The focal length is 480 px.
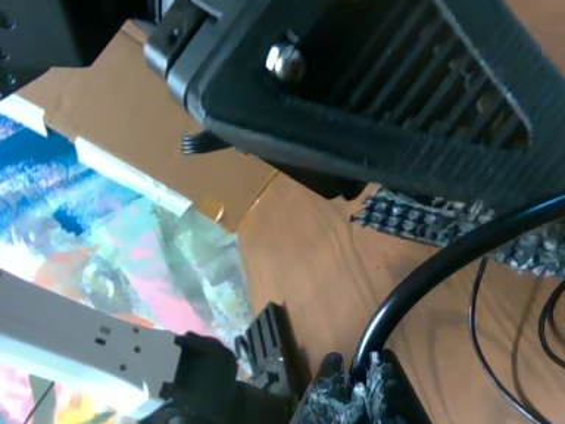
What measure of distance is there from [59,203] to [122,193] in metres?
0.11

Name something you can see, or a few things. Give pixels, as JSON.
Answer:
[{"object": "black cable", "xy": [452, 255]}]

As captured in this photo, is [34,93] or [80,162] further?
[80,162]

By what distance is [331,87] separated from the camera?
93mm

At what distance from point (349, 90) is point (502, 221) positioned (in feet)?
0.12

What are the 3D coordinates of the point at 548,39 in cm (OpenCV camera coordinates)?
(29.1, -19.1, 49.3)

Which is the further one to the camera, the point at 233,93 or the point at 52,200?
the point at 52,200

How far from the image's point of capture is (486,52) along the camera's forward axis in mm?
79

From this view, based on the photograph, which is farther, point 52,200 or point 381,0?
point 52,200

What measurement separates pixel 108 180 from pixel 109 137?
0.10 meters

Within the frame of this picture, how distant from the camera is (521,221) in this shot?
75mm

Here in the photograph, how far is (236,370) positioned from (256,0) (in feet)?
1.33

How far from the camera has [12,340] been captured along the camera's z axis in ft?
1.18

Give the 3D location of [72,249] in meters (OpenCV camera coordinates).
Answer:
(-0.406, 0.075, 0.999)

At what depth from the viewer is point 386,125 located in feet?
0.28

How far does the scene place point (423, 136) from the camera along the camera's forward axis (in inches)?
3.22

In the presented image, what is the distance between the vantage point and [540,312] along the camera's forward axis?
0.33m

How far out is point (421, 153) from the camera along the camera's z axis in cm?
8.1
